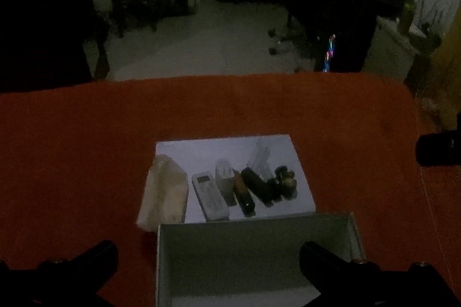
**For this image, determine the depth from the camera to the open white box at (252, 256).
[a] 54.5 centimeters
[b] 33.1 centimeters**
a

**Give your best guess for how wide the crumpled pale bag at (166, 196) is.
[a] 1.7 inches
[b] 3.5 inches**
b

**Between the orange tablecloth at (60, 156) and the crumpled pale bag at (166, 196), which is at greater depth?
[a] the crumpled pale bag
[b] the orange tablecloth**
b

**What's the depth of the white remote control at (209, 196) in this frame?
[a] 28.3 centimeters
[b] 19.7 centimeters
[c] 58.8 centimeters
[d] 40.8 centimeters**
c

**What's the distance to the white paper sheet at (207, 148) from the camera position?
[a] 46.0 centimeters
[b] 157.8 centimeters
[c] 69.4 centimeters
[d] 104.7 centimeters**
c

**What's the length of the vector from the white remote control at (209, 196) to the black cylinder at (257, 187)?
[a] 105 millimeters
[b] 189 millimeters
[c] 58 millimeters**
a

